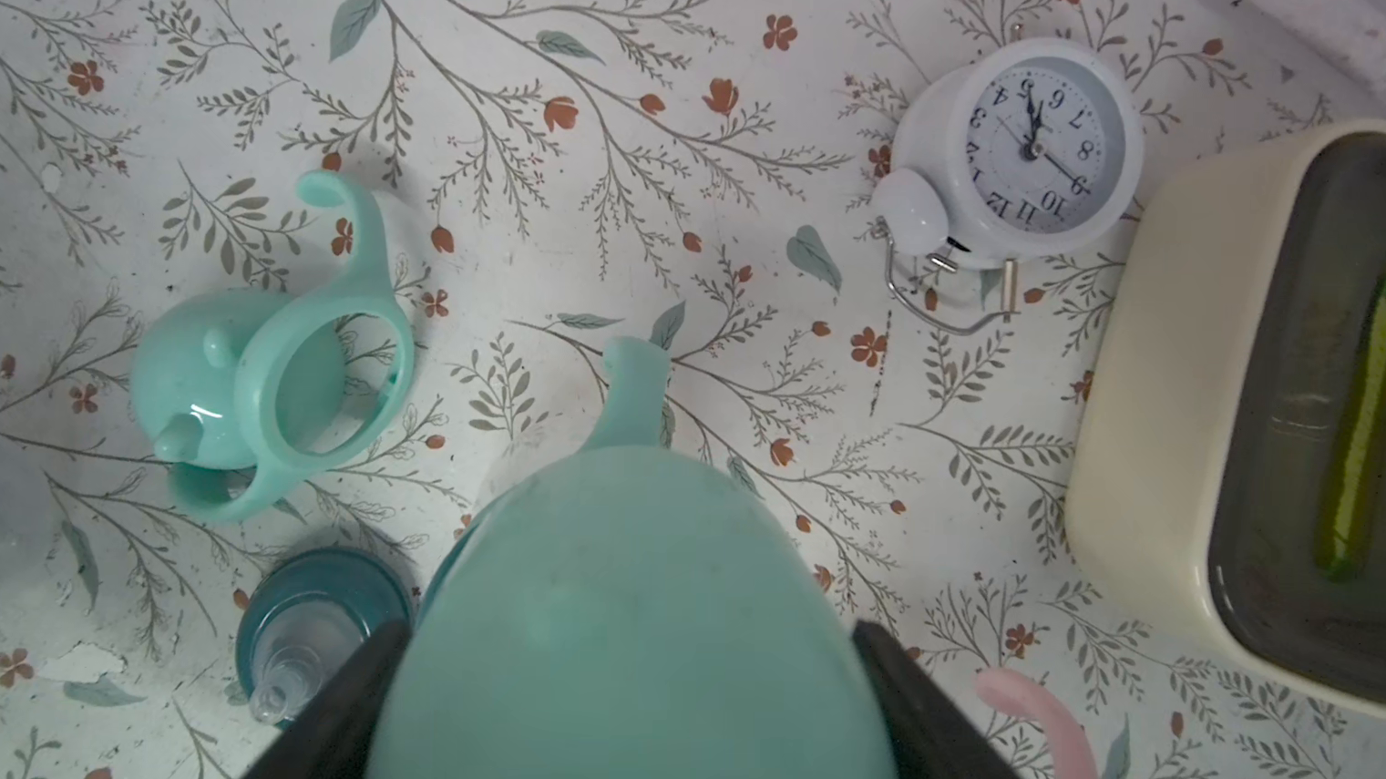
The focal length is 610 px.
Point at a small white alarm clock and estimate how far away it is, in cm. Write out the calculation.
Location: (1017, 143)
Edge pixels: (926, 90), (1063, 252)
Apparent size = sqrt((1063 - 926)^2 + (252 - 90)^2) = 212 px
Physical size ≈ 8.3 cm
Depth = focal length * physical size / apparent size = 610 * 8.3 / 212 = 23.9 cm
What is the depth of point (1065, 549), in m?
0.286
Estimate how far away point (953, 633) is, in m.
0.279
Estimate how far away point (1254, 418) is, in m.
0.222
